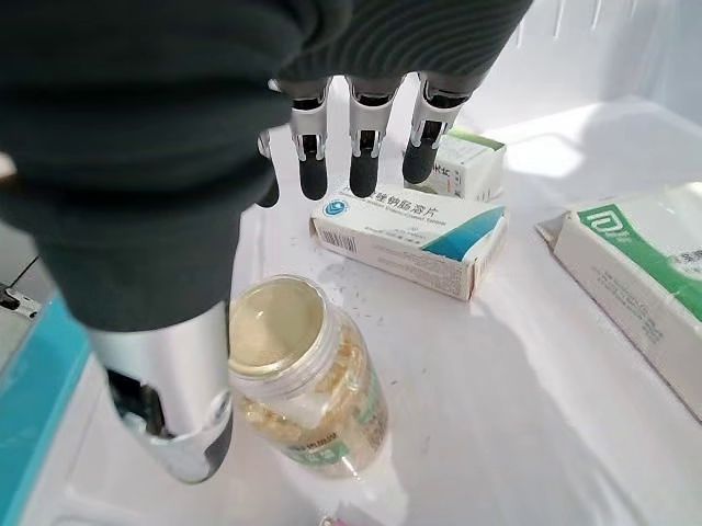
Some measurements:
Roughly how far is the green-and-white box at [647, 274] from the surface at [556, 27] in the actual scene in inches? Just the number.
=> 8.9
How far is the surface at [324, 468] away from the surface at [398, 507] in inches? Just the number.
=> 1.5
Taking depth into account, what's the distance between the surface at [320, 358] and the surface at [104, 224] in inches? Just the number.
=> 2.9
Which is closer to the camera if you compare the surface at [324, 468] and the surface at [649, 264]?
=> surface at [324, 468]
If I'm looking through this camera, how far away is the green-and-white box at [647, 274] in inches? Just the number.
=> 6.2
Say which is nearer to the lens: the surface at [398, 507] or the surface at [320, 358].
=> surface at [320, 358]
